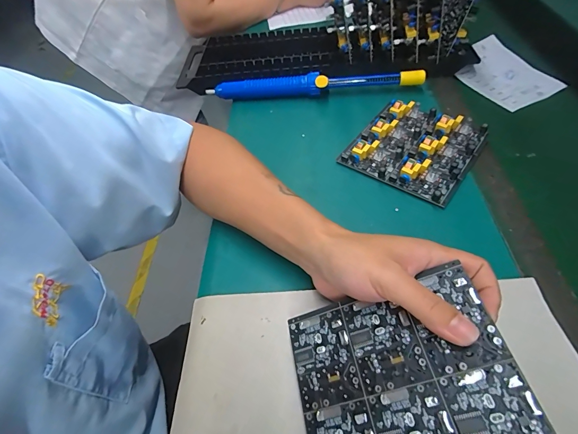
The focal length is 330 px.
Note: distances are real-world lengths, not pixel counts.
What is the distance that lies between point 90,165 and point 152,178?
58 mm

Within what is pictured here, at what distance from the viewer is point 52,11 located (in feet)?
2.335

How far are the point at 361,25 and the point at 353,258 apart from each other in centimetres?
38.4

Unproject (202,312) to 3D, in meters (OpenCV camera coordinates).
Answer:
(-0.081, 0.089, 0.306)

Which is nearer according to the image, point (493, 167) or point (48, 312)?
point (48, 312)

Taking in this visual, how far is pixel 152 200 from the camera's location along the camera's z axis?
329 millimetres

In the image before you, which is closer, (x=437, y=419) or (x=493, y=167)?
(x=437, y=419)

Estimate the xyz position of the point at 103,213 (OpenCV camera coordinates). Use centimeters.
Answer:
(-16.4, -0.3, 29.0)

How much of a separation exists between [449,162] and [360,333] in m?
0.240

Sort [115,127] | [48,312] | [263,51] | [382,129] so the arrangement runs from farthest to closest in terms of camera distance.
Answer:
[263,51]
[382,129]
[115,127]
[48,312]

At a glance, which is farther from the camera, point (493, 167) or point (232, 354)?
point (493, 167)

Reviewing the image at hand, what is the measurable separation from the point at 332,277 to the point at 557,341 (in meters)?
0.191

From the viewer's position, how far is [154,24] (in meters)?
0.722

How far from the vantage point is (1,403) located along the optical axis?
0.691 feet

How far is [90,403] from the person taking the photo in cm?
27.9

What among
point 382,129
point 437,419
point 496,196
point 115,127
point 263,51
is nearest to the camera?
point 437,419

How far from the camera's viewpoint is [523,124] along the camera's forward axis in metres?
0.429

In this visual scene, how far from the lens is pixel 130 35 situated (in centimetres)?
73.9

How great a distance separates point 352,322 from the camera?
0.821 feet

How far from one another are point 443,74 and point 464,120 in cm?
13.9

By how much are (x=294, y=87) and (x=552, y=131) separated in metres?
0.344

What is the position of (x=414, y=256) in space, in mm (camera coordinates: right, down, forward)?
(91, 29, 237)

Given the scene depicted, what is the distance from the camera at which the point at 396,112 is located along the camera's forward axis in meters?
0.436
